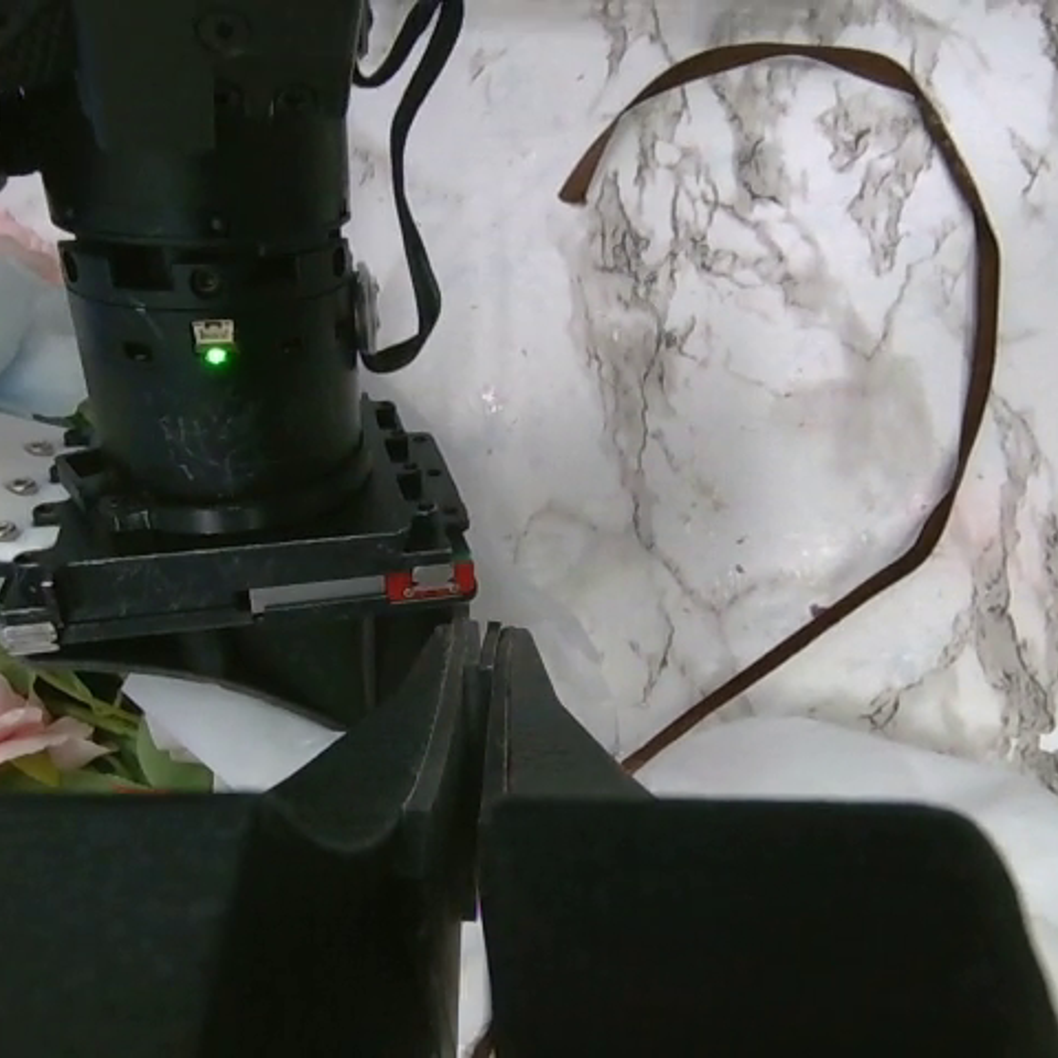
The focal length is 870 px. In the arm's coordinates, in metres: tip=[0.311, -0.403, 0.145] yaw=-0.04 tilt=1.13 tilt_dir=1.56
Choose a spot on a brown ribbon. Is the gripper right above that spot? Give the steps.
Brown ribbon: at (873, 67)
Spot straight below the gripper: (531, 701)
Error right in the picture ≈ 0.126 m
Error up in the picture ≈ 0.226 m
Picture right, in the arm's axes = (cos(yaw), sin(yaw)) = (cos(-0.04), sin(-0.04)) = (0.999, -0.040)
Picture up, in the arm's axes = (-sin(yaw), cos(yaw)) = (0.040, 0.999)
Move = error right * picture right + error up * picture up = 0.126 * (0.999, -0.040) + 0.226 * (0.040, 0.999) = (0.135, 0.221) m
Target = tip + move = (0.311, -0.403) + (0.135, 0.221) = (0.446, -0.182) m
Distance to move = sqrt(0.135^2 + 0.221^2) = 0.259 m
Lined up (within 0.02 m)? 0.259 >= 0.02, so no
